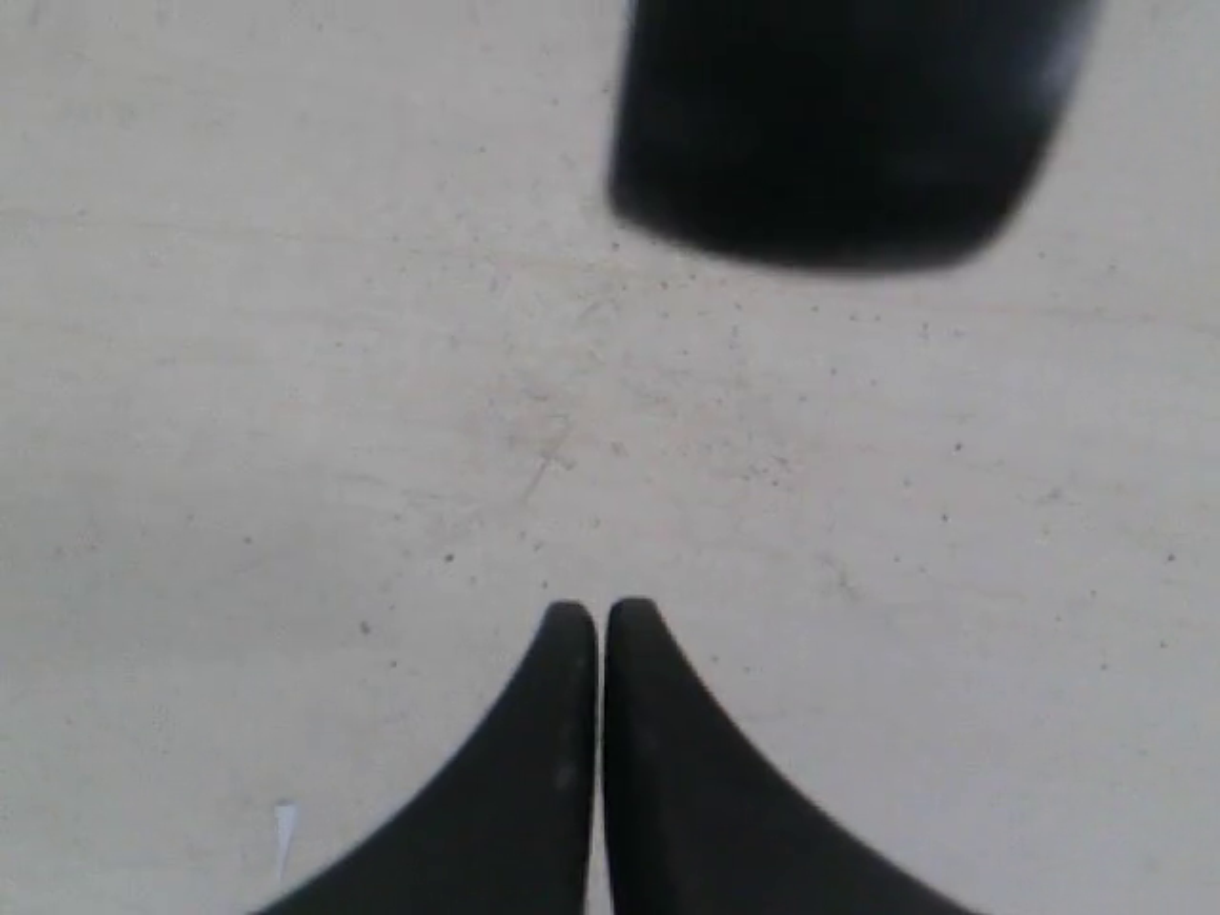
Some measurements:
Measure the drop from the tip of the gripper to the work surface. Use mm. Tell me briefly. I'd estimate 27 mm.
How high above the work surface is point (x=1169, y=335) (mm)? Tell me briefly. Its height is 0 mm.
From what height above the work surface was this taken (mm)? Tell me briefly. The camera is at 138 mm.
